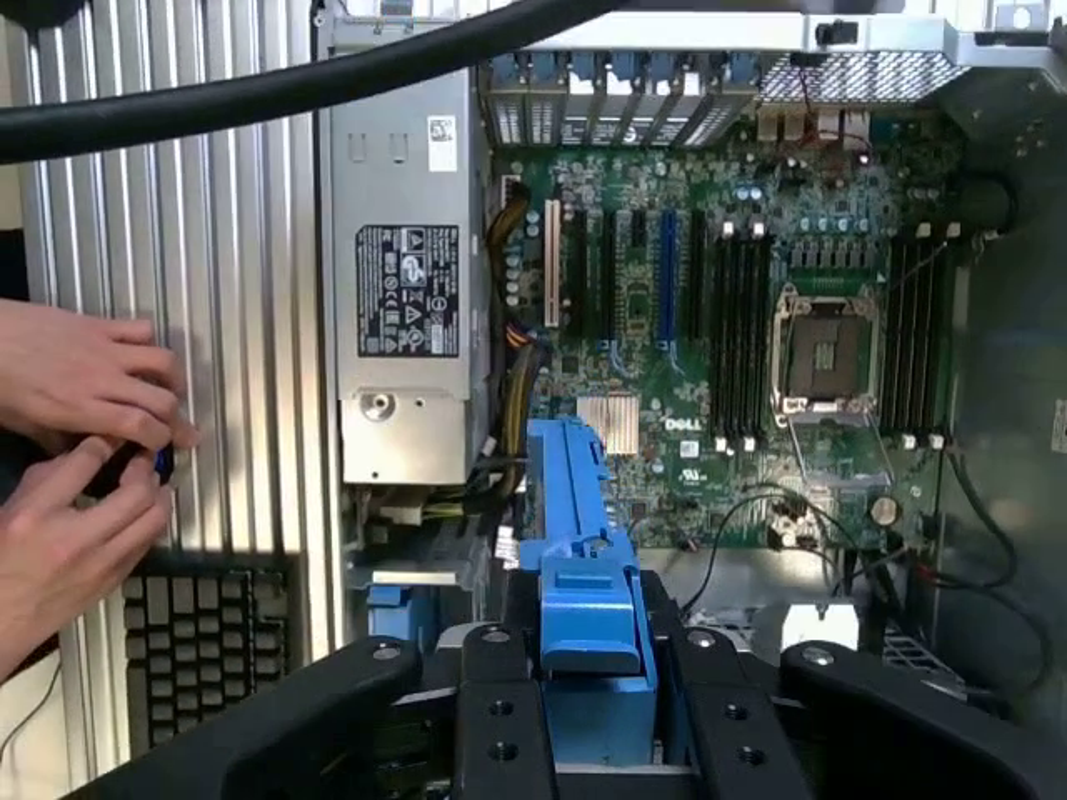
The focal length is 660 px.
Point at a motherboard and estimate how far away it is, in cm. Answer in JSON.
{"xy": [739, 300], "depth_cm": 46.6}
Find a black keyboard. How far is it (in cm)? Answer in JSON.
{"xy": [209, 629], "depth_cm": 48.5}
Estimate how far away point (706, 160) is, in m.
0.457
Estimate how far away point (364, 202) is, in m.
0.316
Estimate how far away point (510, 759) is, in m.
0.079
